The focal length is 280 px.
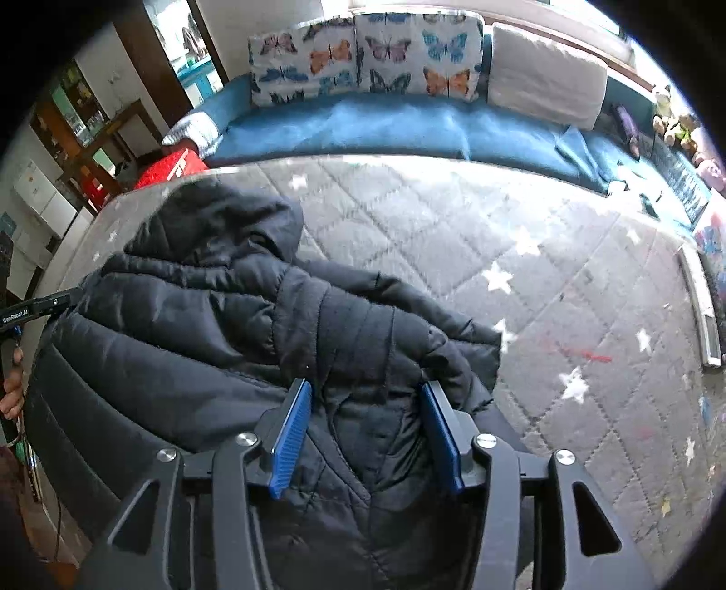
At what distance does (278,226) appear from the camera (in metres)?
0.177

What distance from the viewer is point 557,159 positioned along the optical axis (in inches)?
25.18

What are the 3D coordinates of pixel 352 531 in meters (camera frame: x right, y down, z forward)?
(-0.006, 0.101, 0.097)

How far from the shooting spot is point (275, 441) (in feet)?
0.242

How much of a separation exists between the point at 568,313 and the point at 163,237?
0.321 metres

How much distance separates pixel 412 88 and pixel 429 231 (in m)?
1.071

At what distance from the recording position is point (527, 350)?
0.167 meters

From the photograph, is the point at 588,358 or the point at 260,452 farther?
the point at 588,358

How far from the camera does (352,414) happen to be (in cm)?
12.2

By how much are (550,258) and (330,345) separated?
0.187 metres

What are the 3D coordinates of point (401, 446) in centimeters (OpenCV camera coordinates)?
(1.6, 6.1, 11.2)

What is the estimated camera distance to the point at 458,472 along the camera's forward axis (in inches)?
2.57

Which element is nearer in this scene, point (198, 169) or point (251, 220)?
point (251, 220)

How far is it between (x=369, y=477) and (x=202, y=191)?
224mm

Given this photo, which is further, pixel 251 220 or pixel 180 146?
pixel 180 146

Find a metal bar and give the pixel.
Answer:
(700, 313)

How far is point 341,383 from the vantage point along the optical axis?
127 mm

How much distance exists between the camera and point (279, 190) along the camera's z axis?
26.0 centimetres

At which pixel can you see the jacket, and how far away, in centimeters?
(182, 327), 14.2 centimeters
